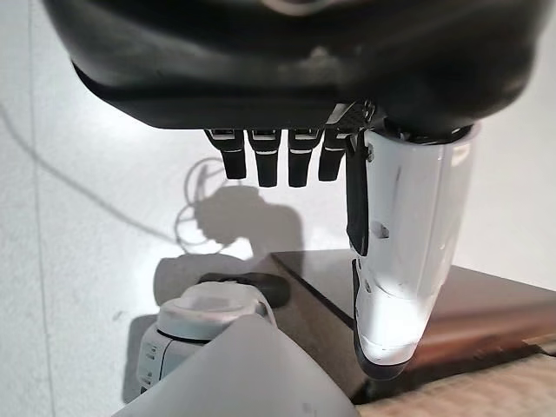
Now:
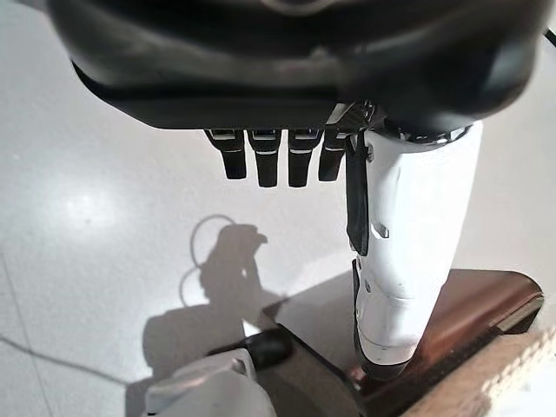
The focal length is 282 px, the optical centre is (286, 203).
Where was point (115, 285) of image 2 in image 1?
[134, 178]
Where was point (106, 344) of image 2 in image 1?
[111, 232]
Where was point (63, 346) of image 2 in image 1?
[71, 219]
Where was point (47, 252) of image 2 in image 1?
[77, 122]
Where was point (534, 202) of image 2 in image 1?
out of view
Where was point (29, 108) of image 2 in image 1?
out of view
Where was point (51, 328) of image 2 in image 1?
[63, 199]
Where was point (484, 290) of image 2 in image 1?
[534, 309]
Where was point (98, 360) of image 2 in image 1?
[100, 244]
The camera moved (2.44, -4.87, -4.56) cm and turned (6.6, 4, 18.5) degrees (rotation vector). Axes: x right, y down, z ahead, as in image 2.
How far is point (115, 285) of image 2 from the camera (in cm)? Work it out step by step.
In image 1: (134, 178)
Lens distortion: small
Corrected for the turn = (134, 178) rotated by (-6.6, -4, -18.5) degrees = (112, 265)
Disparity in y = 265 - 285 = -20 px
Pixels from centre = 265 - 203 = 62 px
Depth = (focal length * move down - pixels from centre * move ahead) / disparity = (282 * (-4.87) - 62 * (-4.56)) / (-20) = (-1373.34 - (-282.72)) / (-20) = -1090.62 / (-20) = 54.5 cm
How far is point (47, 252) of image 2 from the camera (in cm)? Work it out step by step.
In image 1: (77, 122)
Lens distortion: small
Corrected for the turn = (77, 122) rotated by (-6.6, -4, -18.5) degrees = (37, 228)
Disparity in y = 228 - 252 = -24 px
Pixels from centre = 228 - 203 = 25 px
Depth = (focal length * move down - pixels from centre * move ahead) / disparity = (282 * (-4.87) - 25 * (-4.56)) / (-24) = (-1373.34 - (-114)) / (-24) = -1259.34 / (-24) = 52.5 cm
